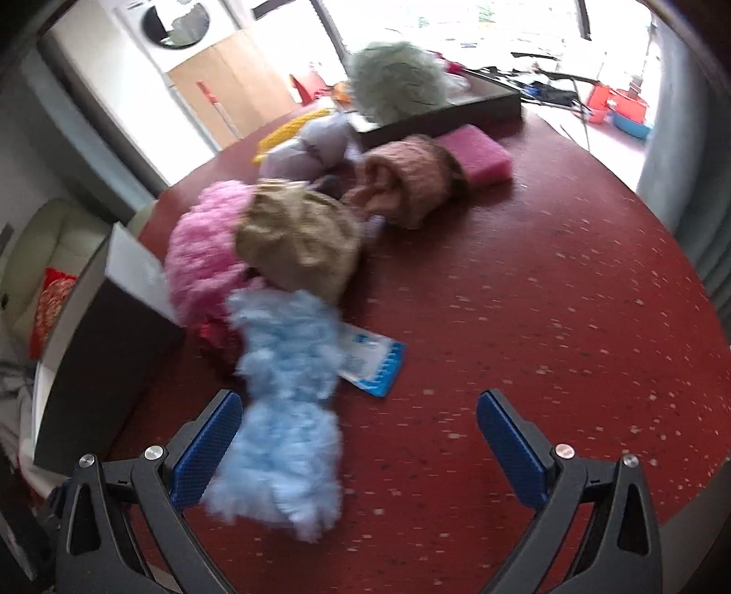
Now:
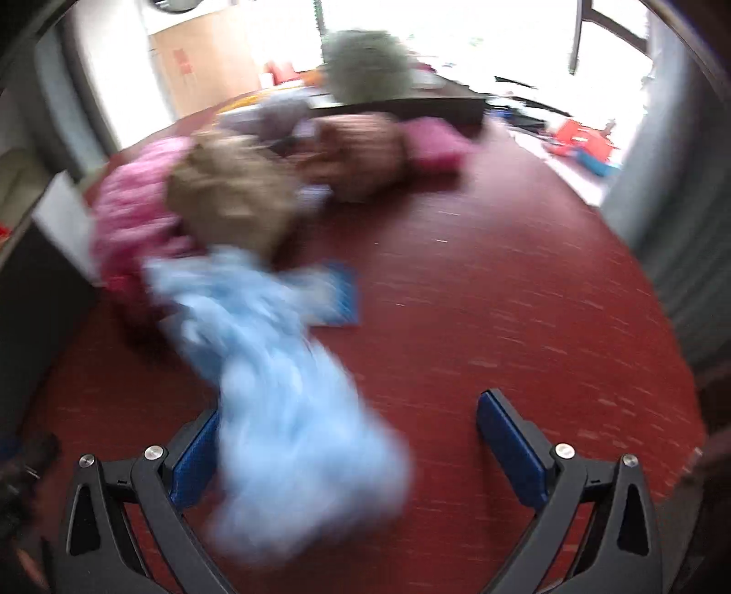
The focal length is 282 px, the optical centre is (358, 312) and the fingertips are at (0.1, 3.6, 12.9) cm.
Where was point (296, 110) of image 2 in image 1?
[340, 138]
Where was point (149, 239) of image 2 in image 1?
[226, 286]
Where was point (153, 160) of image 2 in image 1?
[213, 210]
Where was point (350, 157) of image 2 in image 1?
[403, 189]
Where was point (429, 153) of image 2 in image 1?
[475, 168]
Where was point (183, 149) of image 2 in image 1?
[243, 198]
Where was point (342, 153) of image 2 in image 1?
[394, 186]
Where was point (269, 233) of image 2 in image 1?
[340, 275]
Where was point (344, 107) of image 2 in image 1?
[384, 129]
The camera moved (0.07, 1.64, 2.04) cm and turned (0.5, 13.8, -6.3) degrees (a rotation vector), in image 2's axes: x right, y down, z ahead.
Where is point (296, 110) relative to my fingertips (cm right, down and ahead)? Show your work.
Same point in image 1: (340, 138)
Lens distortion: too large to triangulate
Depth by eye: about 22.1 cm
Right of the camera: about -6.1 cm
Down from the camera: about -19.9 cm
Offset = (right, down, depth) - fingertips = (-6.1, -19.9, 22.1) - (0.1, 3.6, 12.9) = (-6.2, -23.5, 9.2) cm
Would the fingertips close on that exact spot? no
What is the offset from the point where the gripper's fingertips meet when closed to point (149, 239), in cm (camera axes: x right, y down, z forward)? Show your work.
Same point in image 1: (226, 286)
Lens distortion: too large to triangulate
Depth by eye: about 13.6 cm
Right of the camera: about -13.1 cm
Down from the camera: about -4.6 cm
Offset = (right, down, depth) - fingertips = (-13.1, -4.6, 13.6) - (0.1, 3.6, 12.9) = (-13.2, -8.2, 0.7) cm
Would the fingertips close on that exact spot? no
